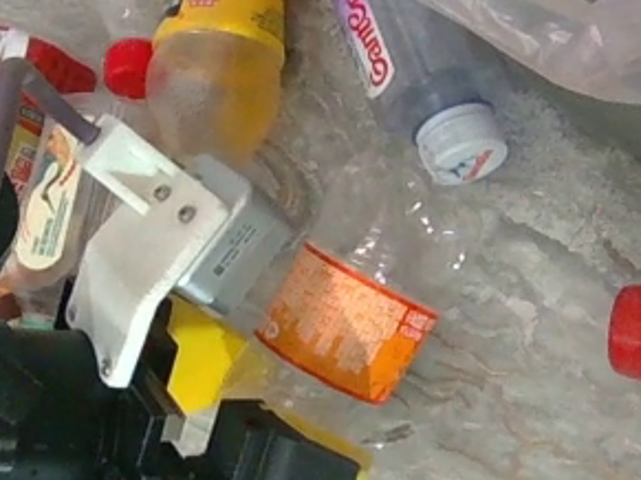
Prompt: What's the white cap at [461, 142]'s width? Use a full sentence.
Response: Measured across, the white cap at [461, 142] comes to 1.2 inches.

